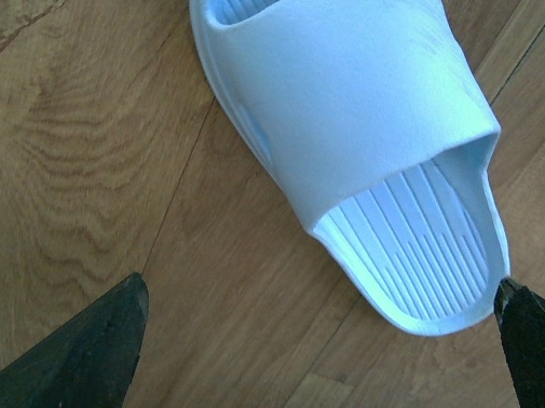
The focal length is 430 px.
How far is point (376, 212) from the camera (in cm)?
21.6
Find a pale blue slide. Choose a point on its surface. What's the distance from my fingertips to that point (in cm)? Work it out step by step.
Where the fingertips would meet: at (317, 289), depth ≈ 10.2 cm
Pale blue slide: at (345, 73), depth ≈ 14.7 cm
Forward = object depth - fingertip depth = 14.7 - 10.2 = 4.5 cm
Right of the fingertips ≈ 1.4 cm
Down from the fingertips ≈ -6.4 cm
Straight-line distance = √(forward² + right² + down²) = √(4.5² + 1.4² + (-6.4)²) = 7.9 cm
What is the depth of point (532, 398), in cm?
8.6
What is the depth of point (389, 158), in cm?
14.7
